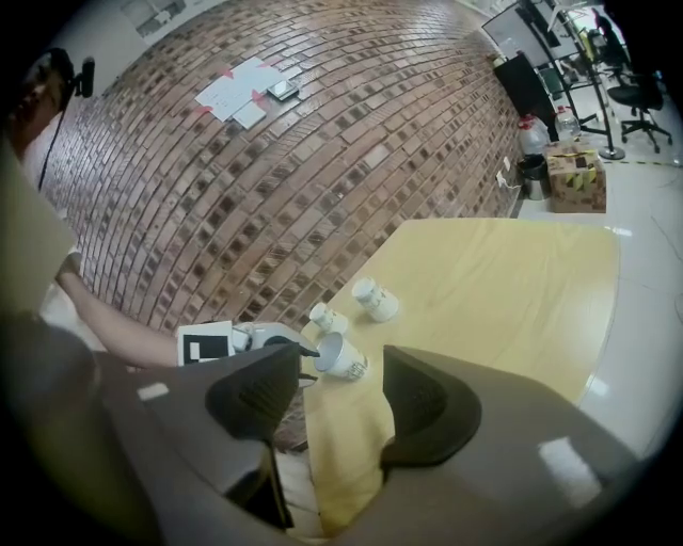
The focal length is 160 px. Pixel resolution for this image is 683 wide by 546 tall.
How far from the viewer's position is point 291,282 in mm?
560

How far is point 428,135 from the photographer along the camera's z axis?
1.860ft

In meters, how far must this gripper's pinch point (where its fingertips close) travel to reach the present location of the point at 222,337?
0.14

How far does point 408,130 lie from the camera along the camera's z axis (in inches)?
21.27

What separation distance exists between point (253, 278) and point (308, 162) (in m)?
0.44

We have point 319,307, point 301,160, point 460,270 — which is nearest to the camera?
point 460,270

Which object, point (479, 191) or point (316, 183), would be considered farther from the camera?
point (479, 191)

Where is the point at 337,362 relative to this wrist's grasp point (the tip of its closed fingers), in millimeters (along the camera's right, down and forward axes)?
(1, 98, 126)

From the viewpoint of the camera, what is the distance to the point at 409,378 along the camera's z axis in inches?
2.70

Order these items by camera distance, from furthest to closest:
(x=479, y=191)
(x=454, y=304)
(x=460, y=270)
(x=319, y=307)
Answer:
(x=479, y=191) > (x=319, y=307) > (x=460, y=270) > (x=454, y=304)

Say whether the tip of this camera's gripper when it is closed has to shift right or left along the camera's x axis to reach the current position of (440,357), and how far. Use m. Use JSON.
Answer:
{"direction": "right", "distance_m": 0.059}

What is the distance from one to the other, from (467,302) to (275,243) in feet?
1.77

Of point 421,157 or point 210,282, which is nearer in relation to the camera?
point 210,282

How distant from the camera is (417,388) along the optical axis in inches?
2.42

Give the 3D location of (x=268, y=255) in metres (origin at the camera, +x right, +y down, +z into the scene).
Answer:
(-0.249, -0.037, 0.520)

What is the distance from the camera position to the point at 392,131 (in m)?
0.53

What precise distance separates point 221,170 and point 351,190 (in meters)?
0.46

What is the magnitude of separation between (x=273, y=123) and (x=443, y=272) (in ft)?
2.24

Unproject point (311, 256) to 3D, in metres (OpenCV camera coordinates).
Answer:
(-0.107, -0.035, 0.559)

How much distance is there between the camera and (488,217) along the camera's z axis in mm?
768

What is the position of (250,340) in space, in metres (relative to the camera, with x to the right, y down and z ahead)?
(-0.119, 0.097, 0.183)

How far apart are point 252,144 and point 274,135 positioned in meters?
0.08

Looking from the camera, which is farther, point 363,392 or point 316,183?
point 316,183

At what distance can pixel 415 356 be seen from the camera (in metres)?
0.08

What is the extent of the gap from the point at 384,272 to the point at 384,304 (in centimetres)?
16.5

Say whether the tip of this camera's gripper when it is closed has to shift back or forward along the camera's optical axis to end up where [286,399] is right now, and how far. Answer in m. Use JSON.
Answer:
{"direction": "back", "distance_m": 0.035}

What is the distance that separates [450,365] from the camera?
61 mm
